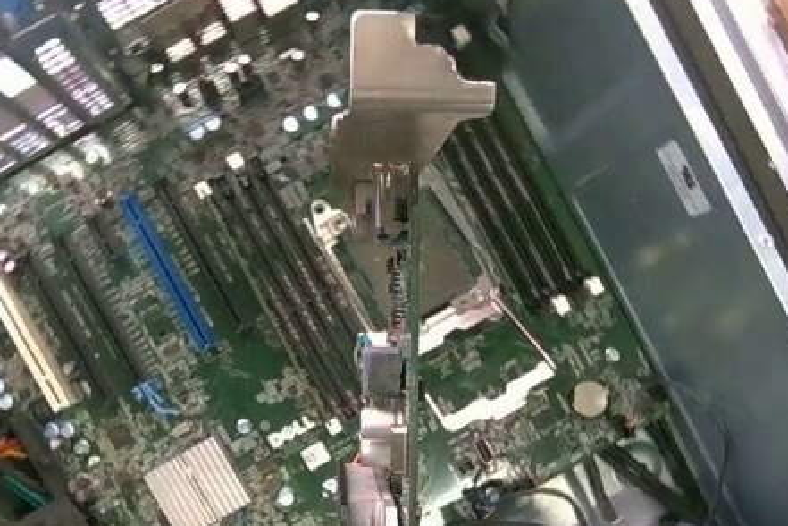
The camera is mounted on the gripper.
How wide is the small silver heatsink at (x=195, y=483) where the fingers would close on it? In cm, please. 4.5cm
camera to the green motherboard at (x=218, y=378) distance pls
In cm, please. 38.0cm
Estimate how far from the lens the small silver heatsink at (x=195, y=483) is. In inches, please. 14.7in
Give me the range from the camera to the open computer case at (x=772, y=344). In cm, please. 25.8cm
